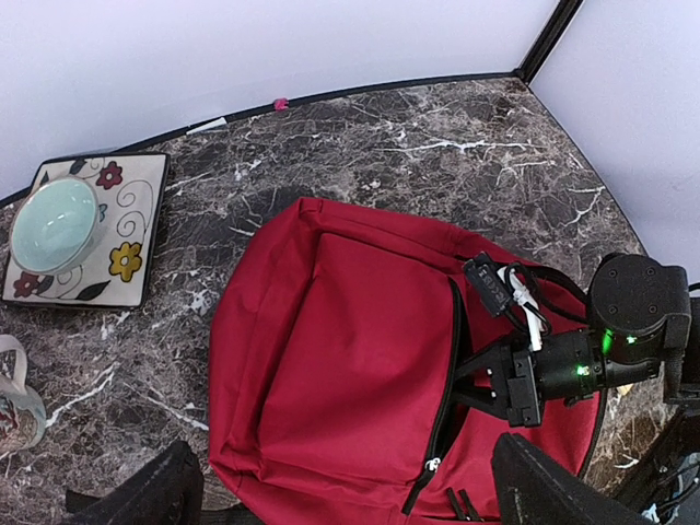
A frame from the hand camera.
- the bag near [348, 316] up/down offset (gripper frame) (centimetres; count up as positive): -10
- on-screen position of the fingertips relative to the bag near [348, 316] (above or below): below
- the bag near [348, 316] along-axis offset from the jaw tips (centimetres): 23
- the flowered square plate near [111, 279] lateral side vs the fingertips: left
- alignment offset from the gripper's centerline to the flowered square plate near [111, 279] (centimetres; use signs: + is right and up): (-26, -8)
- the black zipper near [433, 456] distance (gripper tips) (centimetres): 24
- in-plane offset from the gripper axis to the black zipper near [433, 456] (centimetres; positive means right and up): (8, -18)
